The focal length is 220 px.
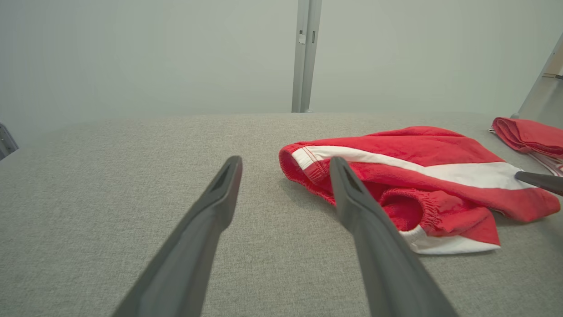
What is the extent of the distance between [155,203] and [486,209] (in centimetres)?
34.7

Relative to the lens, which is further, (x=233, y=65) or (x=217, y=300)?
(x=233, y=65)

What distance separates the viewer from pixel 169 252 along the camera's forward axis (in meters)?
0.06

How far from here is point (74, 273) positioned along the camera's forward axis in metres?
0.18

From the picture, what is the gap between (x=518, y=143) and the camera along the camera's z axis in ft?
1.24

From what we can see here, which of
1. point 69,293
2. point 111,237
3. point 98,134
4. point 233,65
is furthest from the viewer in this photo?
point 233,65

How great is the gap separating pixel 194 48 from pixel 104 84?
1.027 feet

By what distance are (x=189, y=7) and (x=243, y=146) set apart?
0.51 m

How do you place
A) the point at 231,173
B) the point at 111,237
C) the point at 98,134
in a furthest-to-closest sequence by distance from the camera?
the point at 98,134
the point at 111,237
the point at 231,173

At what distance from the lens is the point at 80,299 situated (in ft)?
0.55

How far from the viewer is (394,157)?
9.21 inches

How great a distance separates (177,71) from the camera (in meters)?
0.67

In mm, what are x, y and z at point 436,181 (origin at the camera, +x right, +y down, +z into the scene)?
(158, 23, 224)

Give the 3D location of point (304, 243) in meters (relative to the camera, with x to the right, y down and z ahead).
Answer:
(0.022, 0.081, 0.214)

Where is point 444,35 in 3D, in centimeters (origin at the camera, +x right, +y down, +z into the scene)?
(55.0, -41.6, 71.9)

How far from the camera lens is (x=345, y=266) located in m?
0.20

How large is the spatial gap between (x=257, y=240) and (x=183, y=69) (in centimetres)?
64.7

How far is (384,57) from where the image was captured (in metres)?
0.74

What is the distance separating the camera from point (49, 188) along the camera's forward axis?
0.26 m

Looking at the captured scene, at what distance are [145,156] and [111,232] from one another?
0.426 ft

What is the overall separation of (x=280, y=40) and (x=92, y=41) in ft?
1.79

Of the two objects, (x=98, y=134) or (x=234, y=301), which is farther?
(x=98, y=134)

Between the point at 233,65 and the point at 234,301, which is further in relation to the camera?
the point at 233,65
